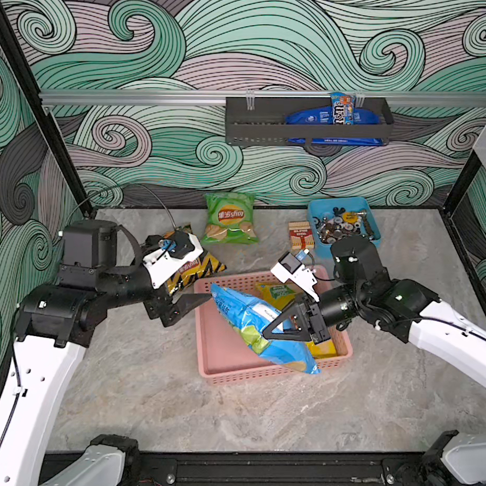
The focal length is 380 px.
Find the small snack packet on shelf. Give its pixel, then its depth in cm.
(342, 102), 92.5 cm
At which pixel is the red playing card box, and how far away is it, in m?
(302, 238), 1.135 m
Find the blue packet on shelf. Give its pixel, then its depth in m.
(314, 115), 0.947 m
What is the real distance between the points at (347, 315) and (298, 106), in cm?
58.3
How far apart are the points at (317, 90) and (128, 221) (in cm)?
68.4
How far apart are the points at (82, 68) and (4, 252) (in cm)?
47.7
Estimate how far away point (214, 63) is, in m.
0.933
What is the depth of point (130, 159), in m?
1.133
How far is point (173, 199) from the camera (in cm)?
123.3
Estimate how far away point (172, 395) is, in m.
0.859
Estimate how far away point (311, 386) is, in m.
0.872
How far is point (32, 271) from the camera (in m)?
0.978
